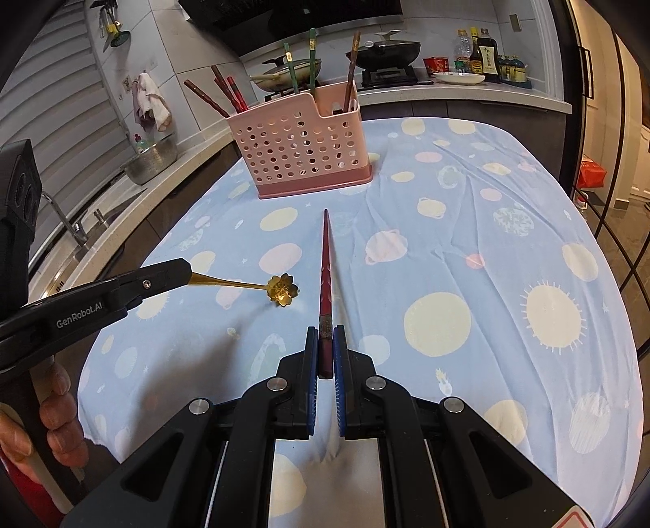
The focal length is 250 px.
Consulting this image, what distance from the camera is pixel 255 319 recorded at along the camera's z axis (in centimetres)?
21.8

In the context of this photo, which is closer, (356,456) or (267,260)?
(356,456)

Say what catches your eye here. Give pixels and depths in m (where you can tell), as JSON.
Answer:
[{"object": "dark red lacquered chopstick", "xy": [326, 276]}, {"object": "flower-shaped bowl", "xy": [280, 289], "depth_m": 0.220}]

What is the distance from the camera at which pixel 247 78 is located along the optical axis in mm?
1080

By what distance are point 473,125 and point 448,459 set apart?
58.7cm

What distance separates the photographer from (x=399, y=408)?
0.204 feet

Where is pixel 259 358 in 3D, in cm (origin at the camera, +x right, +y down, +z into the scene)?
(-5.4, 6.8, 18.9)

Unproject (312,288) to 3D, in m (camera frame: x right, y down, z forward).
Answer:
(-0.013, 0.013, 0.226)

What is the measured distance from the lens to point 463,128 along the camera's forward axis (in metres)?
0.408

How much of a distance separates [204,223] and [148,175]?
0.622 meters

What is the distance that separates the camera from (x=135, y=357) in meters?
0.219

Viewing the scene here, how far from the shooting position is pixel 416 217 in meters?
0.257

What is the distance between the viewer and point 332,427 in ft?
0.456

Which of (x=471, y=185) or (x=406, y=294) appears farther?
(x=471, y=185)

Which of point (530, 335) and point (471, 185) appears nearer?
point (530, 335)

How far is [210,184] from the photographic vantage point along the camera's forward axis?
763 millimetres

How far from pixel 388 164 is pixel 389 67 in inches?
30.52

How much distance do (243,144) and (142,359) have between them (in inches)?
12.43
